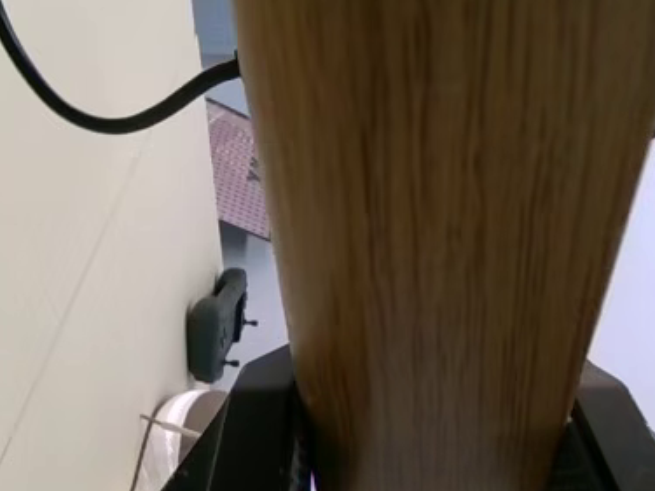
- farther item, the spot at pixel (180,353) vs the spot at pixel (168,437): the spot at pixel (180,353)
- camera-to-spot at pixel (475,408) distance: 6.9 cm
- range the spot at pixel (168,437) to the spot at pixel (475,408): 54.5 cm
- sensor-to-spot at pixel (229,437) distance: 7.0 cm
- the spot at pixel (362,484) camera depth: 7.6 cm
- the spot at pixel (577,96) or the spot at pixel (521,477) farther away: the spot at pixel (521,477)
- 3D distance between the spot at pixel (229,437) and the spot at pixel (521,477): 3.3 cm
